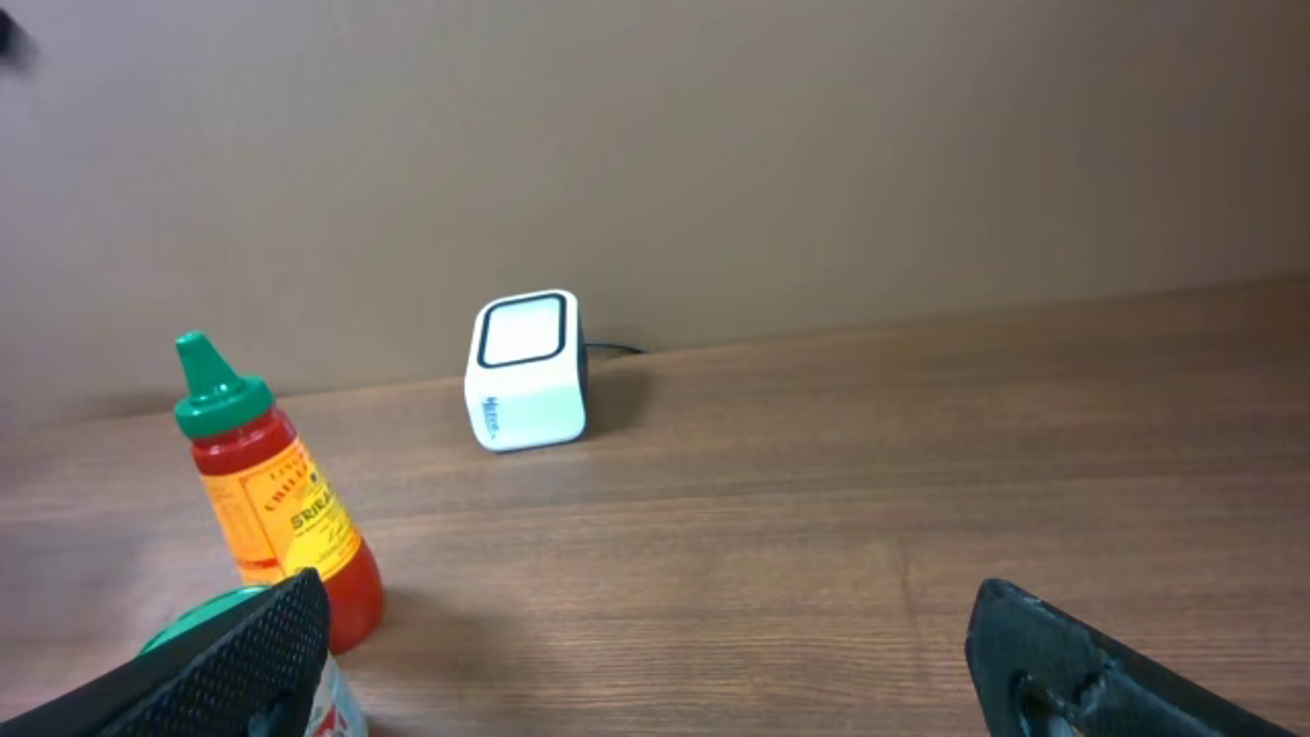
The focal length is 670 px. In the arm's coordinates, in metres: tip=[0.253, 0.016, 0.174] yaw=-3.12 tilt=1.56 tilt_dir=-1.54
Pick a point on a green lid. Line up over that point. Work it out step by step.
Green lid: at (230, 400)
Where the gripper would land: below the picture
Gap right in the picture ≈ -0.203 m
Gap up in the picture ≈ 0.193 m
Picture right, in the arm's axes = (cos(yaw), sin(yaw)) = (cos(-3.12), sin(-3.12)) = (-1.000, -0.022)
Picture up, in the arm's axes = (-sin(yaw), cos(yaw)) = (0.022, -1.000)
Move = gap right × picture right + gap up × picture up = -0.203 × (-1.000, -0.022) + 0.193 × (0.022, -1.000) = (0.207, -0.189) m
Target = tip + move = (0.253, 0.016) + (0.207, -0.189) = (0.460, -0.173) m
Distance to move = √(0.207² + (-0.189)²) = 0.280 m
Already lined up (within 0.02 m)? 0.280 ≥ 0.02, so no
